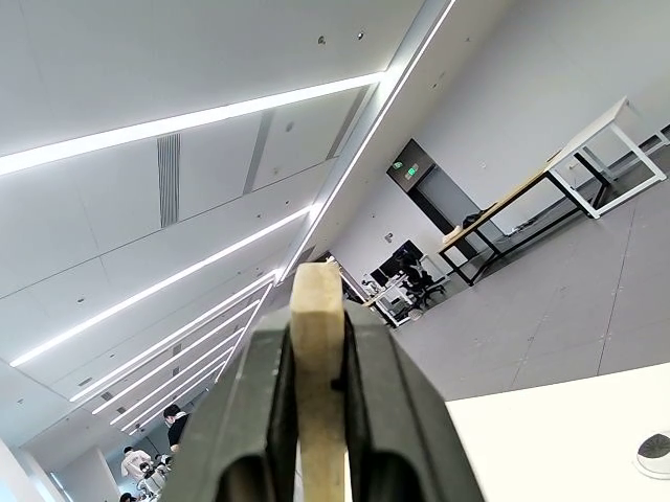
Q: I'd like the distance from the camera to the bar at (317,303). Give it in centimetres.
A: approx. 7.6 cm
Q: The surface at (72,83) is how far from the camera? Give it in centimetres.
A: approx. 149.7 cm
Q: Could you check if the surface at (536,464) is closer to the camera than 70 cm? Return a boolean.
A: true
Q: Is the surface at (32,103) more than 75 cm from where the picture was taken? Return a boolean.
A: true
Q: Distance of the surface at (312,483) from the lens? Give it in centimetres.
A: approx. 9.0 cm
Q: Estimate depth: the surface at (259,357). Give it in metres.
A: approx. 0.070 m
